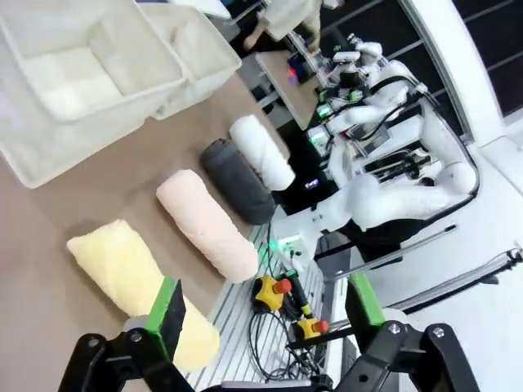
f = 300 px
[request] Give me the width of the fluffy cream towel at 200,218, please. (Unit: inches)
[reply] 2.9 inches.
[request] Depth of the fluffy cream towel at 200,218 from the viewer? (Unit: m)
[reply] 0.460 meters.
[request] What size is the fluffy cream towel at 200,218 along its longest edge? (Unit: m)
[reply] 0.213 meters.
